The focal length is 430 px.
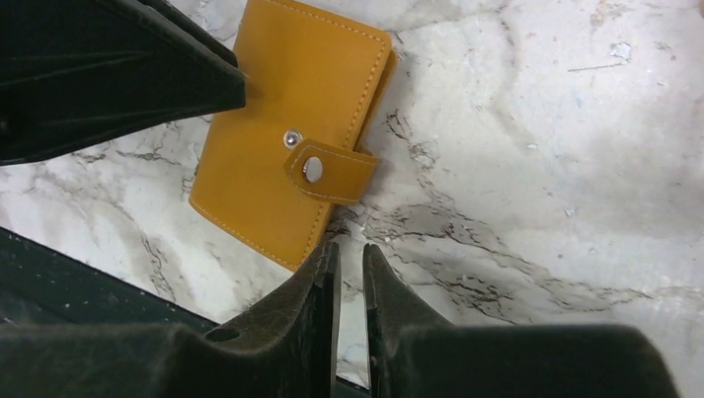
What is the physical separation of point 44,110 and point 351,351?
0.15 m

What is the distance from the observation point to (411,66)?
17.6 centimetres

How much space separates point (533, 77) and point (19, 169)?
31.7 cm

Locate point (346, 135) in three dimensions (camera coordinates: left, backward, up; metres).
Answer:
(0.002, -0.169, 0.025)

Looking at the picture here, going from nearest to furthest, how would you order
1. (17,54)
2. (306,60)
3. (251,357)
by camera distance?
(251,357) → (17,54) → (306,60)

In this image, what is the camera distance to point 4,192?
0.973ft

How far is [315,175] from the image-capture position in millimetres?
161

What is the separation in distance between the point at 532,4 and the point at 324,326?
136mm

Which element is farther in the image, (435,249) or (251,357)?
(435,249)

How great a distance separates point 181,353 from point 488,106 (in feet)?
0.51

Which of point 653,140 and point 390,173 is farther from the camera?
point 390,173

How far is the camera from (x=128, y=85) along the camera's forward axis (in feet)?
0.45

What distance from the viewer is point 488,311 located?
0.17m

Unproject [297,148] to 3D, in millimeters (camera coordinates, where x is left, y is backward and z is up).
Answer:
(19, -154, 18)

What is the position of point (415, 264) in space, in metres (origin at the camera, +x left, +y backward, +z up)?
(-0.028, -0.185, -0.028)

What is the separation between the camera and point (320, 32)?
0.17m

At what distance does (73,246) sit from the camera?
0.902ft

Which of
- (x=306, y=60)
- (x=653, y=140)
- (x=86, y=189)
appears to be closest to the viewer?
(x=653, y=140)

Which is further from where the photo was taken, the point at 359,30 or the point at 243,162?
the point at 243,162

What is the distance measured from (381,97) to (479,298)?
0.305ft

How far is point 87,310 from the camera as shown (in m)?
0.28

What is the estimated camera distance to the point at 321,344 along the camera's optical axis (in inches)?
3.92
